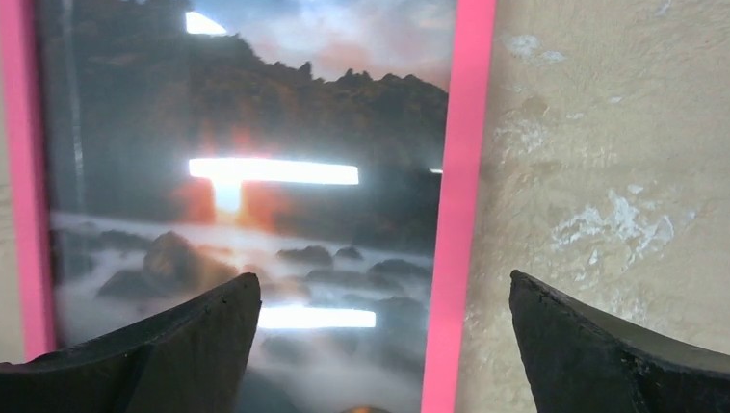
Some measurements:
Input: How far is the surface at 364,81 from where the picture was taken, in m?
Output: 0.254 m or so.
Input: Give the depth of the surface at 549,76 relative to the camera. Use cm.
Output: About 23.5 cm.
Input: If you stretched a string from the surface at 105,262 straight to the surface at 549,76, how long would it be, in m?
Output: ~0.339 m
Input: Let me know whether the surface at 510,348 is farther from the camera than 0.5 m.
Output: No
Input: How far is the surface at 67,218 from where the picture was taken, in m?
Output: It's about 0.326 m away.
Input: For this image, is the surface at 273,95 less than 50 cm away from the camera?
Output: Yes
